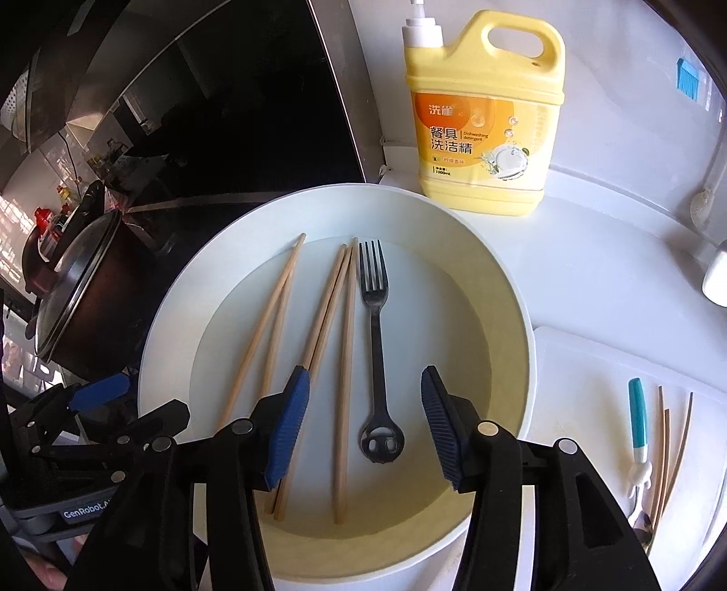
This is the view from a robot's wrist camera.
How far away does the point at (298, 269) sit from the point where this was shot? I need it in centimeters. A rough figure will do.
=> The camera is 26 cm from the point at (298, 269).
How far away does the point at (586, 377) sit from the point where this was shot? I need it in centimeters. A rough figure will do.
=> The camera is 17 cm from the point at (586, 377).
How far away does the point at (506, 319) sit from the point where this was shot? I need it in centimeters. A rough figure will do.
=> The camera is 15 cm from the point at (506, 319).
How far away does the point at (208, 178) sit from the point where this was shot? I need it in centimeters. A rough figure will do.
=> The camera is 38 cm from the point at (208, 178).
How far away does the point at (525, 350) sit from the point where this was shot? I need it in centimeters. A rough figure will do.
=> The camera is 13 cm from the point at (525, 350).
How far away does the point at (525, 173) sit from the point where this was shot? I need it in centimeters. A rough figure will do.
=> The camera is 21 cm from the point at (525, 173).
